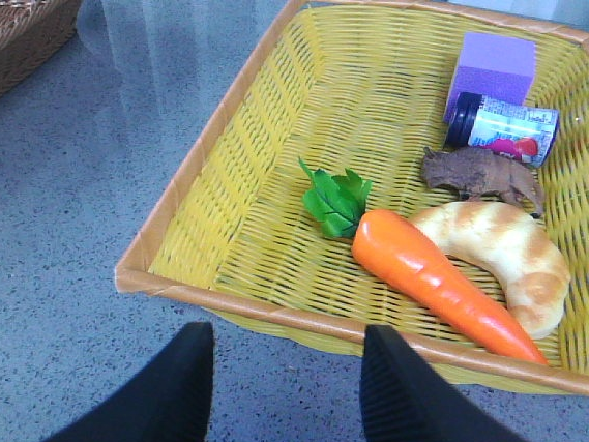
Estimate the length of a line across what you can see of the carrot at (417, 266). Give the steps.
Actual size ≈ 3.7 cm
Edges: (397, 289), (437, 246)
Size in pixels = √((437 - 397)² + (289 - 246)²) = 59 px
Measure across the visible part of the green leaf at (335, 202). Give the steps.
Actual size ≈ 4.4 cm
Edges: (302, 196), (365, 208)
Size in pixels = √((365 - 302)² + (208 - 196)²) = 64 px
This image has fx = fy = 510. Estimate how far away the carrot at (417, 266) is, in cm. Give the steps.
Depth = focal length × actual size / size in pixels = 510 × 3.7 / 59 = 32.0 cm
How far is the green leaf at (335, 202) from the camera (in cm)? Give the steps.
Depth = focal length × actual size / size in pixels = 510 × 4.4 / 64 = 35.1 cm
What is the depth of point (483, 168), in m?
0.384
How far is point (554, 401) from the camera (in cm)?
29.9
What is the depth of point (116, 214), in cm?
37.6
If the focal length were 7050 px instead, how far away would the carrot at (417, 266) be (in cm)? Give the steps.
Depth = focal length × actual size / size in pixels = 7050 × 3.7 / 59 = 442.1 cm
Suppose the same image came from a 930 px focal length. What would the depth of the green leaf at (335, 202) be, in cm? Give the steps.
Depth = focal length × actual size / size in pixels = 930 × 4.4 / 64 = 63.9 cm
